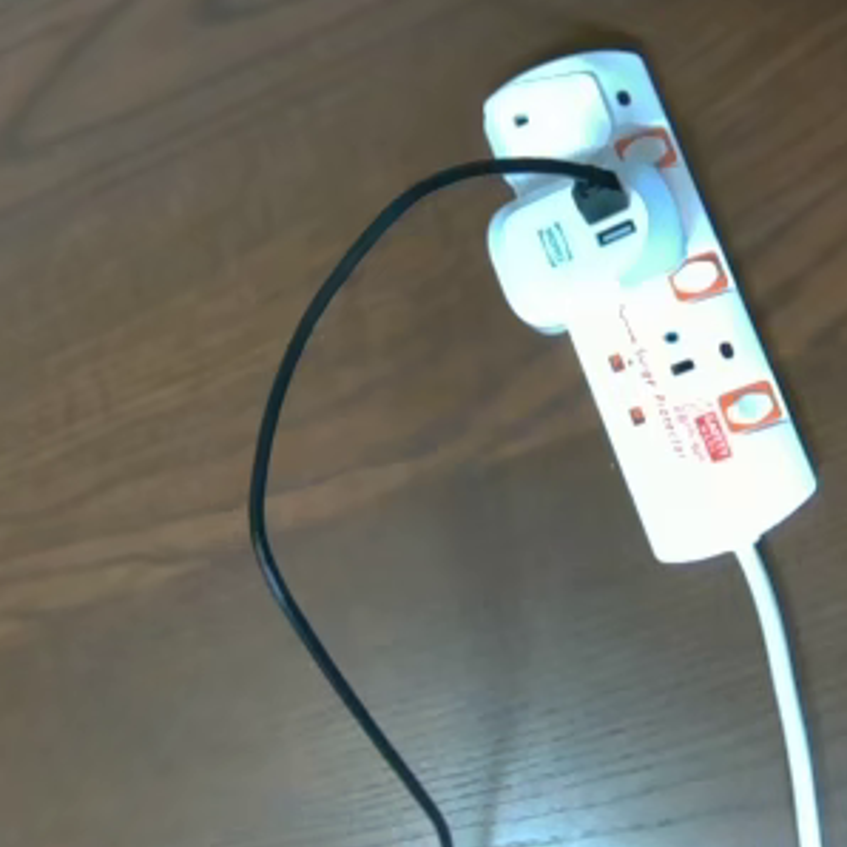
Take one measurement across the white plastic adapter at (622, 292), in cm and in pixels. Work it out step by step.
Actual size ≈ 20.5 cm
Edges: (531, 72), (730, 550)
Size in the image = sqrt((730 - 531)^2 + (550 - 72)^2) = 518 px
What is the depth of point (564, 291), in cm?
33.9
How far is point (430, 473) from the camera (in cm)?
41.2
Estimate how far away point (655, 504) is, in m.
0.36
